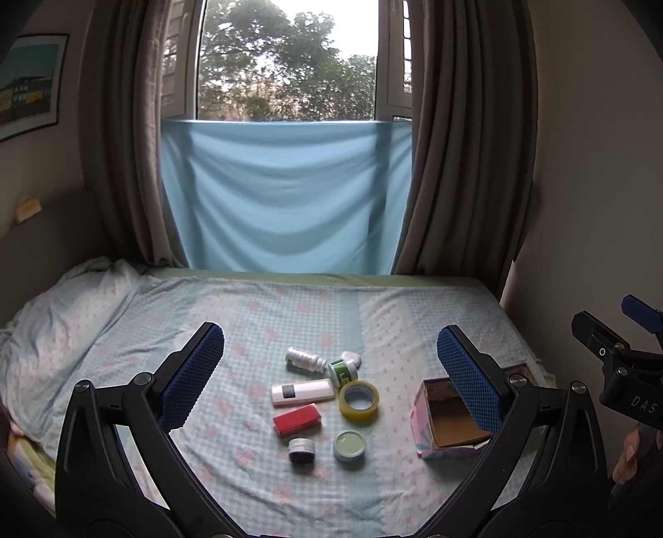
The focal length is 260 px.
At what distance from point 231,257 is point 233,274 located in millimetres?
265

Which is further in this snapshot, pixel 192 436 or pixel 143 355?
pixel 143 355

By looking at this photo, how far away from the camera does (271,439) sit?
451 mm

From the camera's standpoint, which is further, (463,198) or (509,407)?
(463,198)

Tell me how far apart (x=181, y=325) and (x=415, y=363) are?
2.484 ft

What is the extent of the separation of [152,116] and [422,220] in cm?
117.9

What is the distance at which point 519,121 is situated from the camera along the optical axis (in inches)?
28.00

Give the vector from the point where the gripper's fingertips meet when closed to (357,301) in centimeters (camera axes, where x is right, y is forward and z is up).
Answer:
(9.0, 76.1, -13.0)

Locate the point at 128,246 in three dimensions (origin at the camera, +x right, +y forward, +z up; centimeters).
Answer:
(-103.6, 99.8, 4.5)

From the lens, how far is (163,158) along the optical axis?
3.173ft

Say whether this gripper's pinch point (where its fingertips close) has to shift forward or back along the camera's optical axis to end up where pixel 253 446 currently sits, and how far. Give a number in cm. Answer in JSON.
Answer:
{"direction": "forward", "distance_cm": 29.7}

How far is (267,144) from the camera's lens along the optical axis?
1.016 meters

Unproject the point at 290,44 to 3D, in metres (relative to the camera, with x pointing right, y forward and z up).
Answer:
(-0.185, 0.831, 0.932)

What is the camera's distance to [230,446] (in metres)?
0.416

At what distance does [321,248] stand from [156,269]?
0.823 metres

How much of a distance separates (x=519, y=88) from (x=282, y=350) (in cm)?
129.5

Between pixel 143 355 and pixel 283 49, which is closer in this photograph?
pixel 143 355

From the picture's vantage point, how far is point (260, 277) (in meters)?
1.004

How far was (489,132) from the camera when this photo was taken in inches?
30.44

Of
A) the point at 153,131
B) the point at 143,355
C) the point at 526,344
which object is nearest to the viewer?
the point at 143,355

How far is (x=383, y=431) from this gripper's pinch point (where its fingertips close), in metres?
0.521

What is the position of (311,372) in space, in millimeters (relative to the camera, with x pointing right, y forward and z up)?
(-54, 633, -313)

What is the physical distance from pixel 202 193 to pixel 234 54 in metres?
0.697

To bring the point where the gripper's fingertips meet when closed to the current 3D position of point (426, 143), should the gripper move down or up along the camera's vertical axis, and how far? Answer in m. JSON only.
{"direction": "up", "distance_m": 0.443}

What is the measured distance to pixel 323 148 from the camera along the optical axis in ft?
3.382

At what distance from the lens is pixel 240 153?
1.024 meters

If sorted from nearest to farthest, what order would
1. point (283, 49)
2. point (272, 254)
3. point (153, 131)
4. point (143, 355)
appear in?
point (143, 355)
point (153, 131)
point (283, 49)
point (272, 254)
